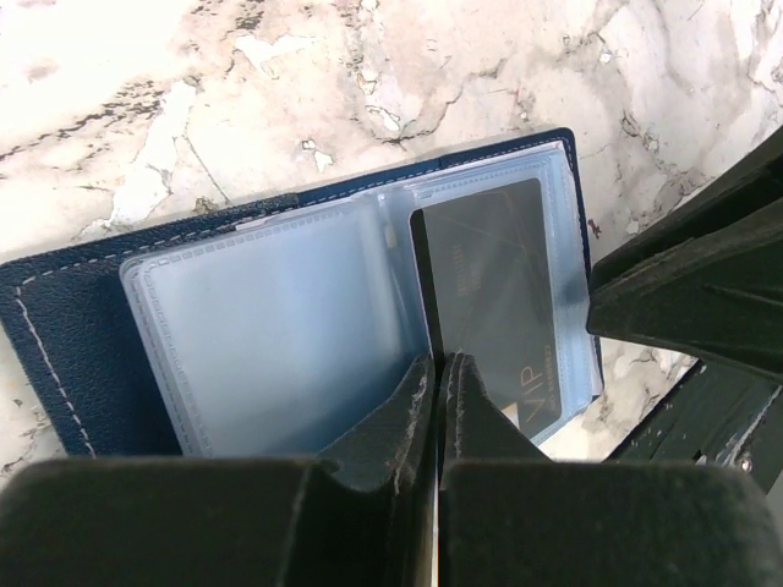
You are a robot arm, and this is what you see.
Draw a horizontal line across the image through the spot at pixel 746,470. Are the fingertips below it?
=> no
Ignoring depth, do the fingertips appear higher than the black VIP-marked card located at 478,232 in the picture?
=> no
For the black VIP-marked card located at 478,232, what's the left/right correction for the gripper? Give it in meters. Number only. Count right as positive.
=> 0.010
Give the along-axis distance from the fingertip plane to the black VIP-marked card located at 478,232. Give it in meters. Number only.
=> 0.033
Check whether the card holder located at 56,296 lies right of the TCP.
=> no
